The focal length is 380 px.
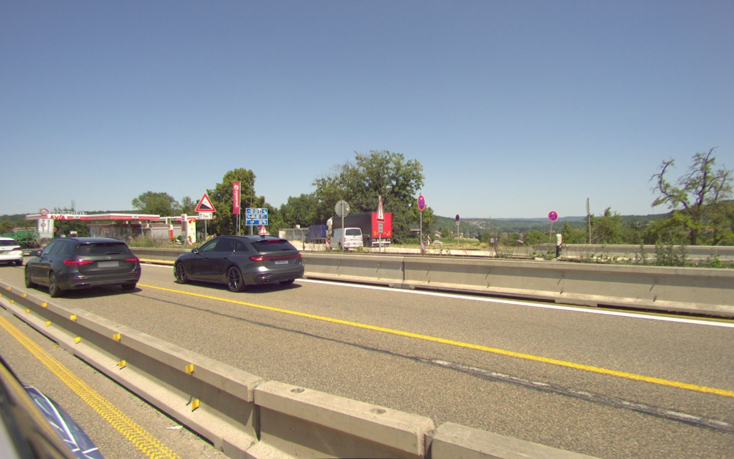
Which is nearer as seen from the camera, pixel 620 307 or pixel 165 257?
pixel 620 307

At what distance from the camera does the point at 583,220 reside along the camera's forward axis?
71.8m

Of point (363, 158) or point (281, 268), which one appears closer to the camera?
point (281, 268)

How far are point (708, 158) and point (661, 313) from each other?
130 ft

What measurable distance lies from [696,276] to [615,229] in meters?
56.3

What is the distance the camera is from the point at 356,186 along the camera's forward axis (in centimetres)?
5940

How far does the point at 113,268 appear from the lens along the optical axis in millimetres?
8840

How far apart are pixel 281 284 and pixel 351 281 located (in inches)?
94.4

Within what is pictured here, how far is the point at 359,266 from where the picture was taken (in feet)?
35.9

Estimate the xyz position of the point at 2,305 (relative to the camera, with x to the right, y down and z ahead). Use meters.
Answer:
(-7.29, 1.52, 7.75)

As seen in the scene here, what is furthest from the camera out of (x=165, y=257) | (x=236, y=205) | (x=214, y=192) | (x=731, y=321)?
(x=214, y=192)

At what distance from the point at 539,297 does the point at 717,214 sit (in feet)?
131

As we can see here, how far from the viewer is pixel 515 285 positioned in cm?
823

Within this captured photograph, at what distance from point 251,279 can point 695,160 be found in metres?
43.4

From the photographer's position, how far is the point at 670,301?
6656mm

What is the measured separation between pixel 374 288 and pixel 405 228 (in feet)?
161

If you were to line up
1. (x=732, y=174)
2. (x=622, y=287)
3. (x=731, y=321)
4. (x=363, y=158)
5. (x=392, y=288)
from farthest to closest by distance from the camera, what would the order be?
(x=363, y=158), (x=732, y=174), (x=392, y=288), (x=622, y=287), (x=731, y=321)

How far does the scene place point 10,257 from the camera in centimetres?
1891

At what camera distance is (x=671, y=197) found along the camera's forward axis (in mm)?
36178

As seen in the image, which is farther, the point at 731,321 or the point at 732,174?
the point at 732,174

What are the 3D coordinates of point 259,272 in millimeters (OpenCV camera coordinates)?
(-2445, 1044, 9197)

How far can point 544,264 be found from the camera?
25.7 feet

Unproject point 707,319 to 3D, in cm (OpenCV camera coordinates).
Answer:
(561, 144, 619)
